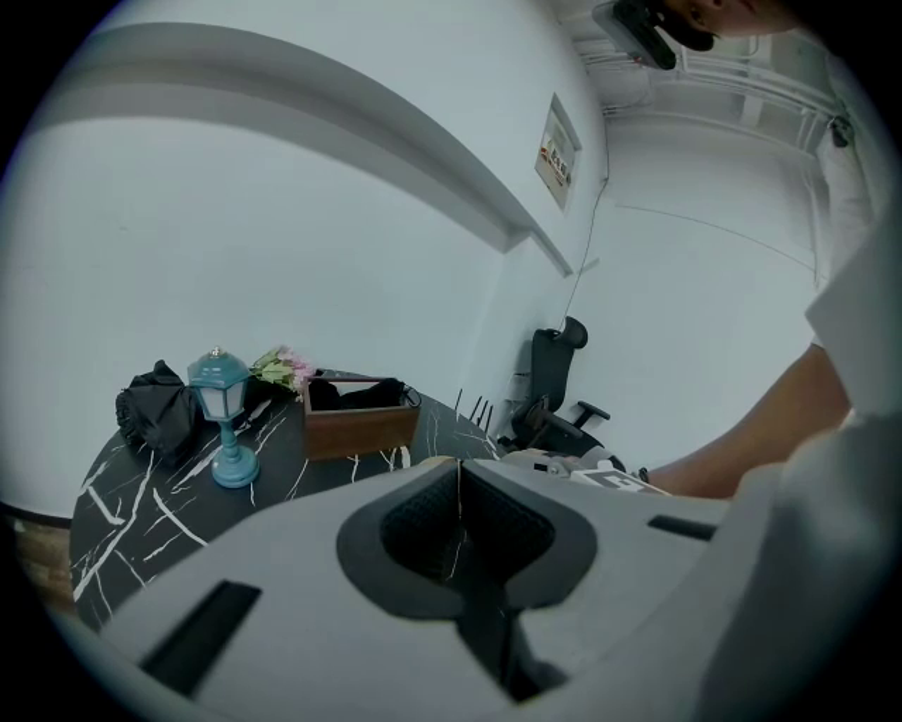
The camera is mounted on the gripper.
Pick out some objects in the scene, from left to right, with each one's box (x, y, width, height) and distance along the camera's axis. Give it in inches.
pink flower bouquet: [249, 345, 67, 50]; 15.3 in
brown wooden box: [303, 377, 117, 84]; 11.7 in
black cloth: [309, 378, 104, 32]; 15.8 in
black office chair: [499, 317, 111, 140]; 45.7 in

